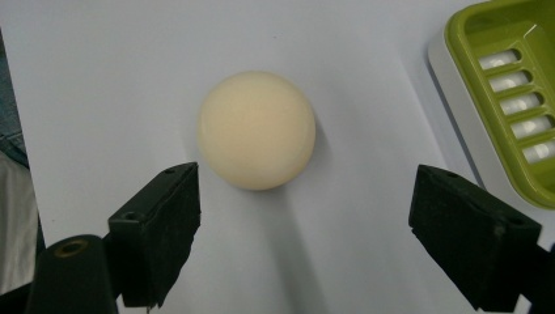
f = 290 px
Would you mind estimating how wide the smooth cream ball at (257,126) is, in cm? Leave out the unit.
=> 6.2
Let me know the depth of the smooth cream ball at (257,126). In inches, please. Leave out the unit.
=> 5.8
